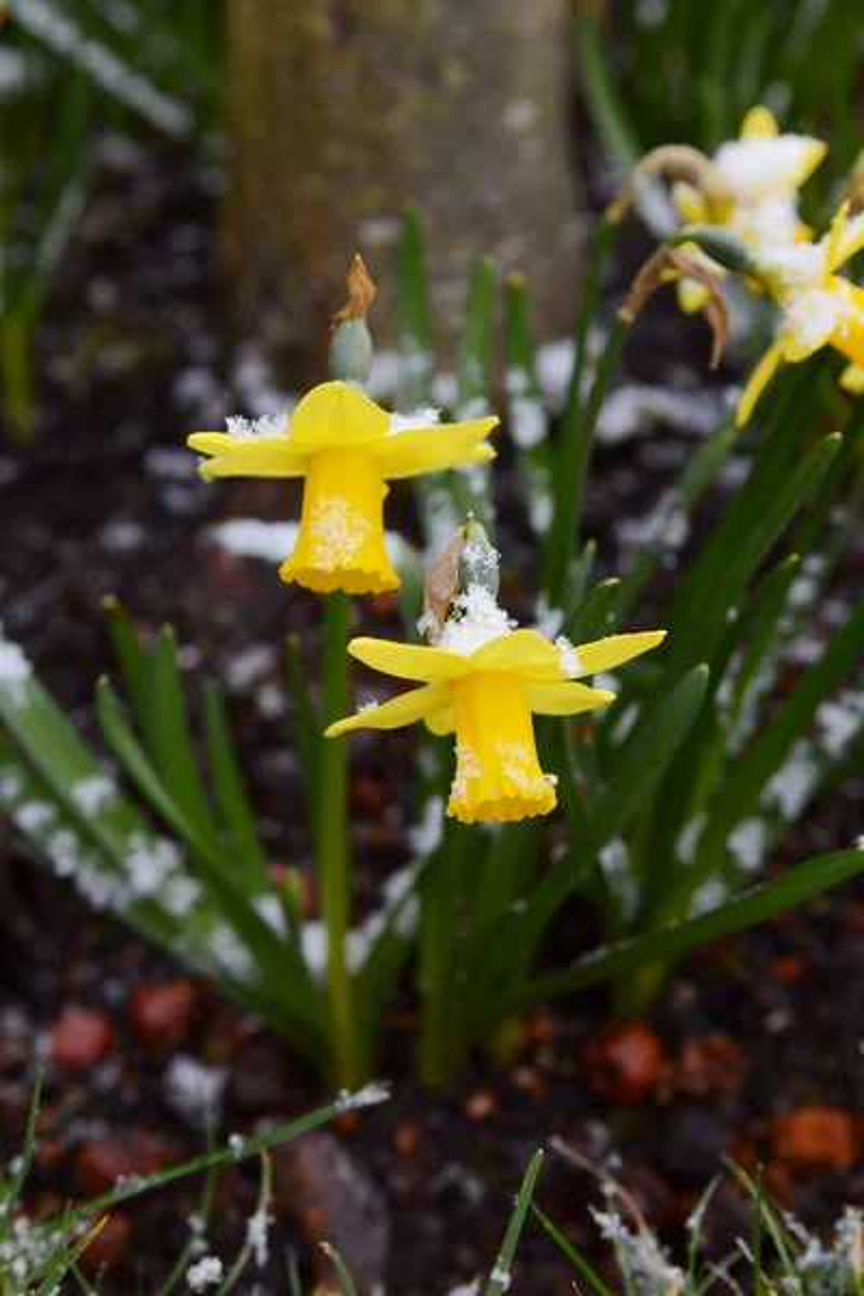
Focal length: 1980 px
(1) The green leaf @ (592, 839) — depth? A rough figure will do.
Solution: 0.37 metres, roughly.
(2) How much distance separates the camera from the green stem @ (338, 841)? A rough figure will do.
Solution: About 0.41 metres.
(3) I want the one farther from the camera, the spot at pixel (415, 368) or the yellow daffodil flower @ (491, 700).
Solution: That's the spot at pixel (415, 368).
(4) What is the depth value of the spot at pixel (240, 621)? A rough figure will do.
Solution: Approximately 0.57 metres.
